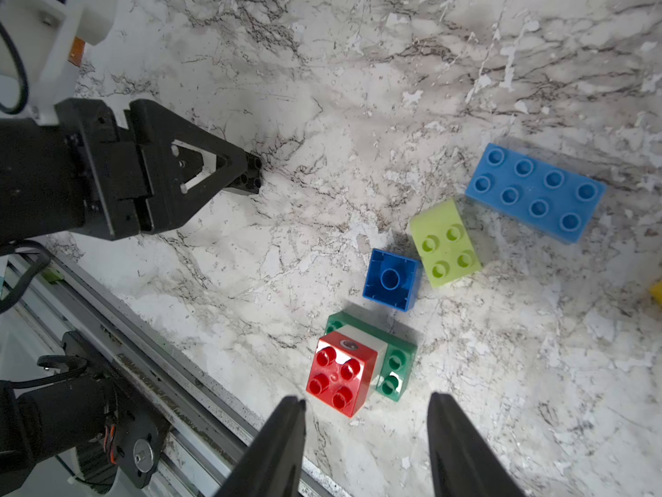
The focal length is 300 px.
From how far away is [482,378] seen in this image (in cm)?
18.7

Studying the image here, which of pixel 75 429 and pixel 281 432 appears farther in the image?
pixel 75 429

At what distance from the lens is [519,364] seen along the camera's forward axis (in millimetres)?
177

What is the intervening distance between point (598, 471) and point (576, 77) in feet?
0.692

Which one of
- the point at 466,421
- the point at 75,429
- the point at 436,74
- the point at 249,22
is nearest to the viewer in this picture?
the point at 466,421

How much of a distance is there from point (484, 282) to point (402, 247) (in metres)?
0.059

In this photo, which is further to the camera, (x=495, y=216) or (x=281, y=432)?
(x=495, y=216)

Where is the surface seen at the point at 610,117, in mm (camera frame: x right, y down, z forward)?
(160, -70, 157)

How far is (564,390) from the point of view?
0.165 m

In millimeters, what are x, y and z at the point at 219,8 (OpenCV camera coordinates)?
(-111, -226, 313)

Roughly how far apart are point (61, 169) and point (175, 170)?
1.83 inches

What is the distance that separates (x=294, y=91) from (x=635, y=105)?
236 millimetres

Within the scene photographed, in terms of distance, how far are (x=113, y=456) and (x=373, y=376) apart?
328 mm

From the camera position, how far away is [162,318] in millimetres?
343

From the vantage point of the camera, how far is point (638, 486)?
14.8 centimetres

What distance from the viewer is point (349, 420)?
23.2cm

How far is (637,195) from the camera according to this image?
151 millimetres

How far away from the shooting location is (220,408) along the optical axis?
0.324 m

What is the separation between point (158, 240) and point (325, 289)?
0.215 meters

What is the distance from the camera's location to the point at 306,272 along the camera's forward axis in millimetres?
255

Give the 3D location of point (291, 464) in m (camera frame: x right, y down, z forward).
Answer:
(-0.010, 0.056, 0.086)

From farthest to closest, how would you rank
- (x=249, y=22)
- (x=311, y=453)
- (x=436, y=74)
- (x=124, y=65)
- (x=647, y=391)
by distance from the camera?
(x=124, y=65) → (x=249, y=22) → (x=311, y=453) → (x=436, y=74) → (x=647, y=391)

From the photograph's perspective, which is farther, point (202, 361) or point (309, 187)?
point (202, 361)
